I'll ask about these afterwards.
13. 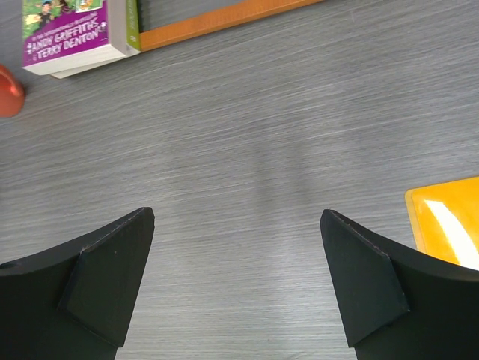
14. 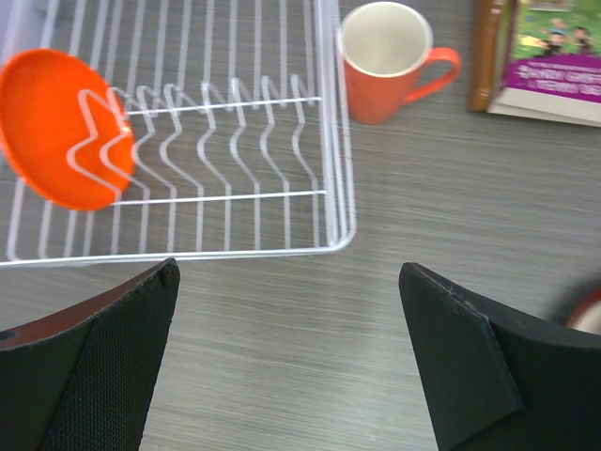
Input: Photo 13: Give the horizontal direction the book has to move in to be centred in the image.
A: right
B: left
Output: A
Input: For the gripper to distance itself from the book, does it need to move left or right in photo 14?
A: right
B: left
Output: B
